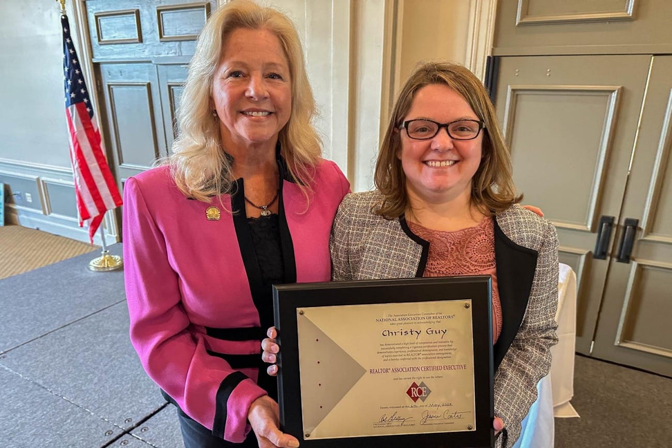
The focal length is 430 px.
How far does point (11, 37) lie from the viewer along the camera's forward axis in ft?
14.8

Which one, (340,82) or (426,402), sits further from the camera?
(340,82)

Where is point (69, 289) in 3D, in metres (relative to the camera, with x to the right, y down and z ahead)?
(-2.17, 0.53, 3.54)

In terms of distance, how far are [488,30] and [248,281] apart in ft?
7.05

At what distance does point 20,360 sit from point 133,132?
226 cm

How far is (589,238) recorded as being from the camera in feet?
8.50

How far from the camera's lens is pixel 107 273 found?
3.87 m

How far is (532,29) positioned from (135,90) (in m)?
3.31

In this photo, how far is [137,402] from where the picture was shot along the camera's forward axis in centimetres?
232

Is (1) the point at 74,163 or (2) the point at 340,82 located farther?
(1) the point at 74,163

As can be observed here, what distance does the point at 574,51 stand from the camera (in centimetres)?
236

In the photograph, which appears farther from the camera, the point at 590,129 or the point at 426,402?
the point at 590,129

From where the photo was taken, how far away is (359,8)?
98.0 inches

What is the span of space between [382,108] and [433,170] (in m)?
1.72

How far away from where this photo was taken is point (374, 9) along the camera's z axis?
2.45 m

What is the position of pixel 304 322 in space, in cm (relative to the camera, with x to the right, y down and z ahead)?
(-6, 21, 90)

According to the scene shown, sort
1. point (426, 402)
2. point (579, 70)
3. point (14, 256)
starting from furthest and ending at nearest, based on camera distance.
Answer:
point (14, 256) → point (579, 70) → point (426, 402)

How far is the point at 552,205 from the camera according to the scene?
2645 mm

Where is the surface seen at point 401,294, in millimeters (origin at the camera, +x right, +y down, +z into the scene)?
(137, 147, 900)

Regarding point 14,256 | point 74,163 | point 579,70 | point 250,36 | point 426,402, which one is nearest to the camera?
point 426,402

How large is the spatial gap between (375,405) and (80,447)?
1.81 m

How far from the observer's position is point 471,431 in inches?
36.4

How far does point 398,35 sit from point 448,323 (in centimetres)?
210
